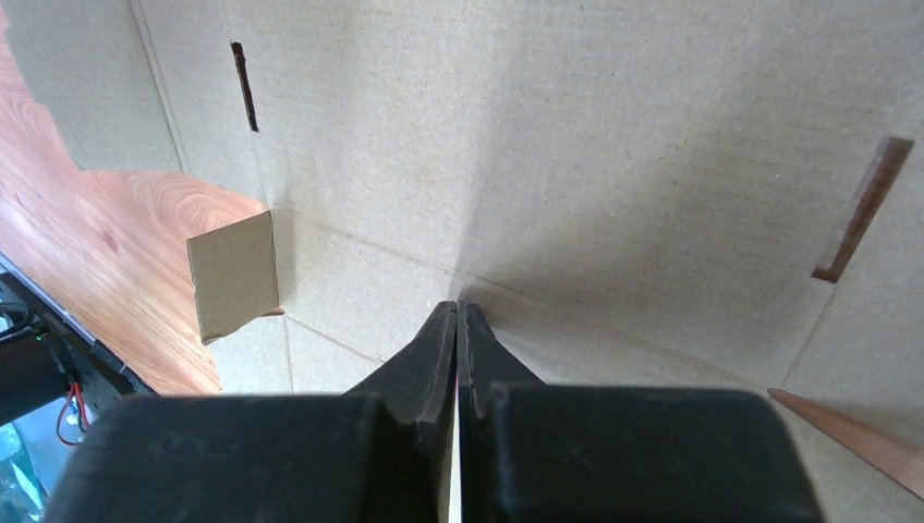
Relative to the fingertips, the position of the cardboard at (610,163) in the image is higher.
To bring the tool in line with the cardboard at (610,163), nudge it right.
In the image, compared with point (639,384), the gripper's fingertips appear higher.
